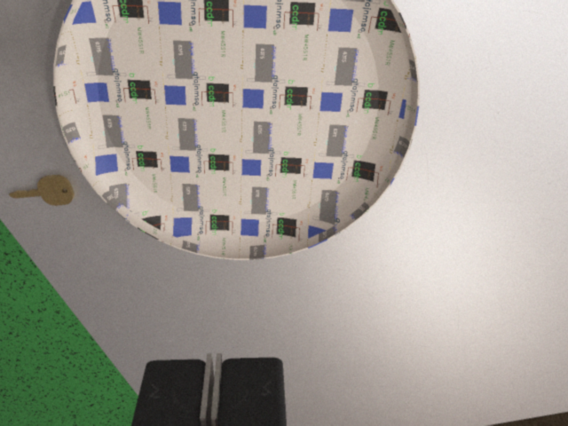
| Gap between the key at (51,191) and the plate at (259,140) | 2.8 cm |
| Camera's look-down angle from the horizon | 56 deg |
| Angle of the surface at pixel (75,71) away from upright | 60 deg |
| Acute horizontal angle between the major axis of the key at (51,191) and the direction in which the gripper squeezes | 5 deg |
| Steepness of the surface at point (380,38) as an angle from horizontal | 23 deg |
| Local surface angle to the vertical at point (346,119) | 90 deg |
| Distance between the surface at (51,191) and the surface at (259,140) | 15.8 cm |
